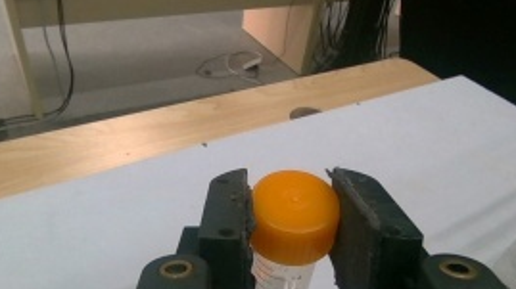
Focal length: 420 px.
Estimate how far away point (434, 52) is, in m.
1.316
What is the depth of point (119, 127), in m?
0.433
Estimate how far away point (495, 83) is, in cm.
113.7
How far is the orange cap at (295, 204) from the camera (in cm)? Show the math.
Real size ~ 2.3 cm
Endpoints: (293, 265), (297, 171)
Size in the image = sqrt((297 - 293)**2 + (265 - 171)**2) = 94 px
Distance from the camera = focal length * real size / size in the image = 420 * 2.3 / 94 = 10.3 cm
